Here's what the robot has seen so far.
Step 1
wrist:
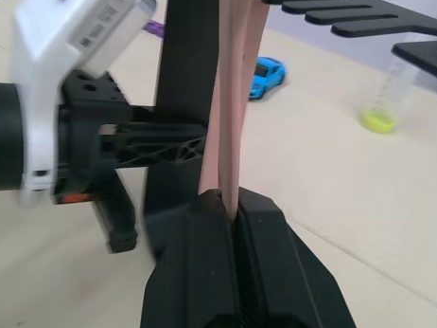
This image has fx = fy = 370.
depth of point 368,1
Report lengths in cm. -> That's 11.0 cm.
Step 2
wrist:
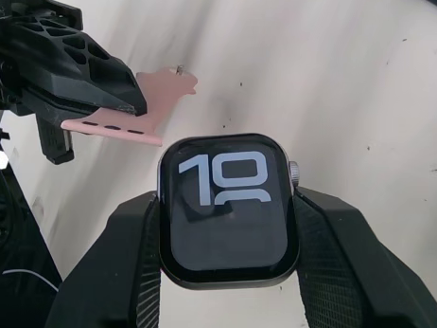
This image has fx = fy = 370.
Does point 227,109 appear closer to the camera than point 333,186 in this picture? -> no
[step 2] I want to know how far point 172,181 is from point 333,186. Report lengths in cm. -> Close to 9.8 cm.
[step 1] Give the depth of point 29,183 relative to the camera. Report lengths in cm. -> Maybe 14.8 cm.
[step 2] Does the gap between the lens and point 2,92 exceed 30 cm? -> no
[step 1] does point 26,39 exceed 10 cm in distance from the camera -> yes
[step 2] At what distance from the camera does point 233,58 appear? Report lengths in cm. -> I'd estimate 24.1 cm.
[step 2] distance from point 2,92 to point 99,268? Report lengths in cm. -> About 11.8 cm, straight-line.
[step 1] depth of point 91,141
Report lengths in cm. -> Looks like 15.3 cm.
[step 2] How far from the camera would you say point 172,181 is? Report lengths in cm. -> Roughly 9.6 cm.
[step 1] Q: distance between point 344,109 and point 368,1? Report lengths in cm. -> I get 38.8 cm.
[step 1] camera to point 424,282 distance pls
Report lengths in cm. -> Roughly 28.2 cm from the viewpoint.
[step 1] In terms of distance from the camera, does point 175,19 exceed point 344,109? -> no
